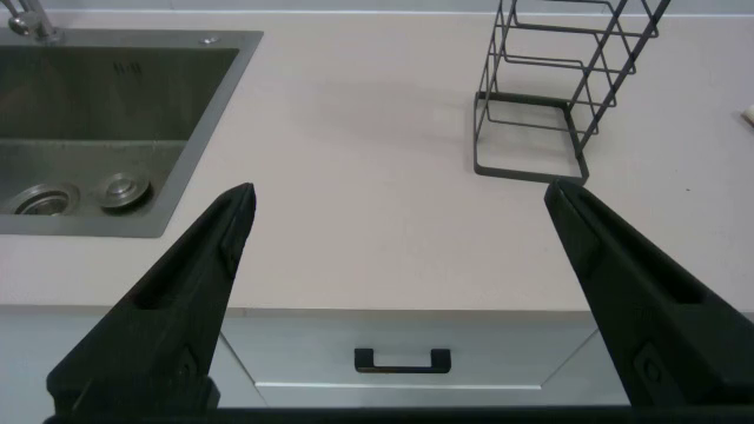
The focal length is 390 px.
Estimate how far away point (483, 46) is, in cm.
62.9
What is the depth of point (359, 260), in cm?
34.4
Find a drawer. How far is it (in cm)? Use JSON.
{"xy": [295, 345], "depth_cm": 40.1}
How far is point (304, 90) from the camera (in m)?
0.529
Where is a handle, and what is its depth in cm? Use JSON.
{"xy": [362, 353], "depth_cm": 41.2}
